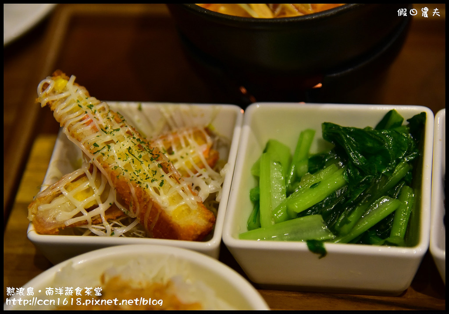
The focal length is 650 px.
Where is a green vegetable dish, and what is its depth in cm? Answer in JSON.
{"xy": [338, 185], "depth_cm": 29.7}
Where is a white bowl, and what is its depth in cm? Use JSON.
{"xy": [140, 269], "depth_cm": 26.9}
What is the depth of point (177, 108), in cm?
34.5
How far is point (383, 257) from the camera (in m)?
0.266
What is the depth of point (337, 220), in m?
0.291
